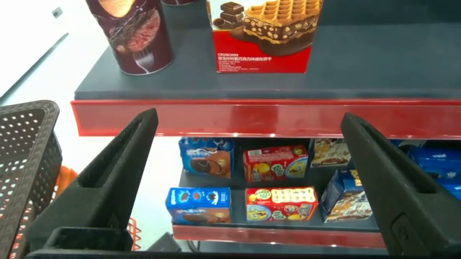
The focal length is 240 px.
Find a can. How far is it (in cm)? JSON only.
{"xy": [130, 19], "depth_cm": 21.7}
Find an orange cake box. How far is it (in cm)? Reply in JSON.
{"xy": [289, 203], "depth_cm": 49.5}
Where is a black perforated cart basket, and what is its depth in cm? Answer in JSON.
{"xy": [31, 157], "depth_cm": 26.9}
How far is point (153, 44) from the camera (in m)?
0.24
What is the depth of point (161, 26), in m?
0.24
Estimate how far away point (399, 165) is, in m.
0.09
